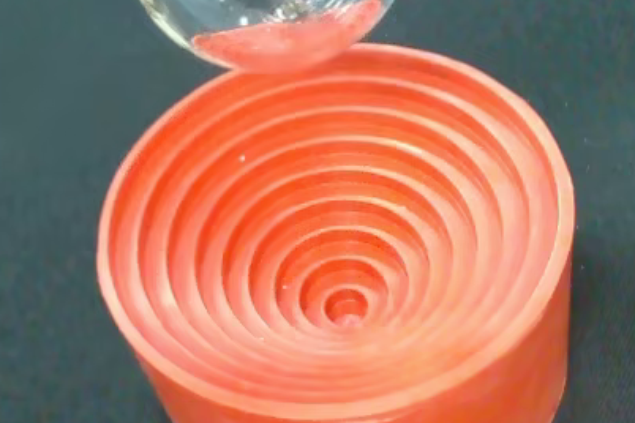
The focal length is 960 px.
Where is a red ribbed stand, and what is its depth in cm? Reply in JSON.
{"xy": [345, 267], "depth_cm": 23.3}
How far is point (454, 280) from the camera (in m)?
0.206
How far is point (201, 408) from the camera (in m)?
0.185
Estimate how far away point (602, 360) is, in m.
0.218
